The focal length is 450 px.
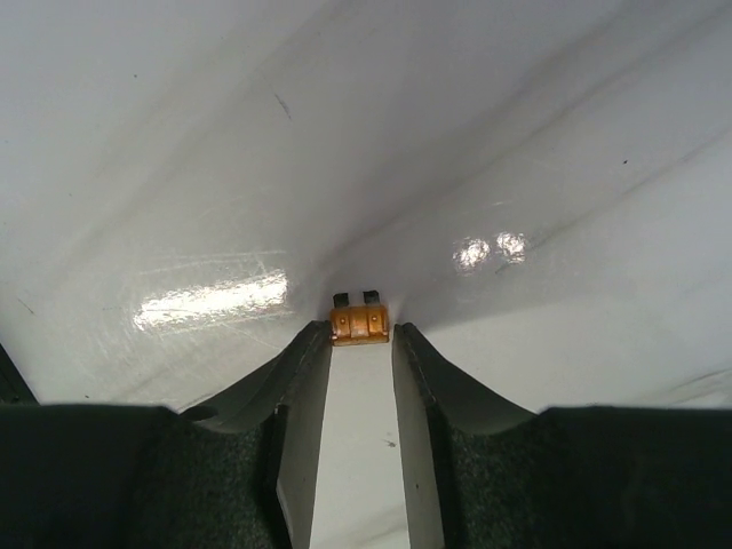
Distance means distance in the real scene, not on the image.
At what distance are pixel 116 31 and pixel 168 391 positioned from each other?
4.69 inches

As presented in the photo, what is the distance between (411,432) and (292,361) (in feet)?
0.10

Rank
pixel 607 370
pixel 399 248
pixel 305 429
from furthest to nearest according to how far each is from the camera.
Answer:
pixel 607 370 → pixel 399 248 → pixel 305 429

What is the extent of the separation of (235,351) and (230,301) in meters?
0.02

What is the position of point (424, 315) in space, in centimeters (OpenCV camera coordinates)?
(1.8, 1.2, 15.0)

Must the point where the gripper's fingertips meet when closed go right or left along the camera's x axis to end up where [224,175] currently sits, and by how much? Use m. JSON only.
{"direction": "left", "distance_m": 0.035}

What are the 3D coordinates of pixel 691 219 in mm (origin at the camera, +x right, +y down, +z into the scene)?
(96, -18, 133)

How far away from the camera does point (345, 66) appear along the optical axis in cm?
11.2

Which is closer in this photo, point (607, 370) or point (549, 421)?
point (549, 421)

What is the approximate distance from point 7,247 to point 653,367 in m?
0.22

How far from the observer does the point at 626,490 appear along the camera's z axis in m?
0.03

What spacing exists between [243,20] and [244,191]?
1.71 inches

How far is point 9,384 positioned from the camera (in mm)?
157

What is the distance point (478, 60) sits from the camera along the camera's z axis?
0.11 meters

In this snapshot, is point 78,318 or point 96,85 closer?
point 96,85

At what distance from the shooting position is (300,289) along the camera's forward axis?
145mm

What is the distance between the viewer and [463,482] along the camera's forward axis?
5.2 cm

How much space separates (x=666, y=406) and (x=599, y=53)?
13.5 centimetres

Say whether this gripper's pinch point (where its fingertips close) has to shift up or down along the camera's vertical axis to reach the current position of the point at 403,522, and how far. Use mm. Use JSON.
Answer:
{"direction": "down", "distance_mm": 97}

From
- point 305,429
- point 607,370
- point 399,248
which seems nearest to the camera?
point 305,429

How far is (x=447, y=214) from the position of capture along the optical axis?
0.13 metres

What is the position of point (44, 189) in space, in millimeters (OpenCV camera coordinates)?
(-93, -25, 128)

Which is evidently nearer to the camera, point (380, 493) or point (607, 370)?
point (607, 370)

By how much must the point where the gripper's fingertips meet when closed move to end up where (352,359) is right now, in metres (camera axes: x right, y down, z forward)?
(0.000, 0.011, 0.010)

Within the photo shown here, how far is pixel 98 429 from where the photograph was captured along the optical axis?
3.2 cm

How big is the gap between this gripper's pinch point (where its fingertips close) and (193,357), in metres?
0.06

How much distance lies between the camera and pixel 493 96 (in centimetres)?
11.6
